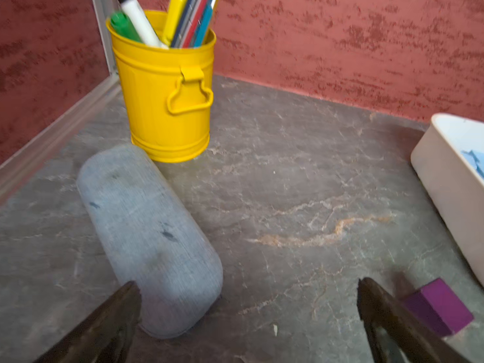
The side-to-side move that centers the gripper on the grey case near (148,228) is 7.1cm to the left.
In the end effector's own frame, reaching the purple cube takes a move of 14.3cm to the right, 7.3cm down and 3.9cm forward.
The forward offset of the tub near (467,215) from the gripper's fingertips along the tool axis is 11.7cm.
In the gripper's forward direction, the gap from the tips to the grey case measures 5.9cm.
Measured against the claw, the tub lies right.
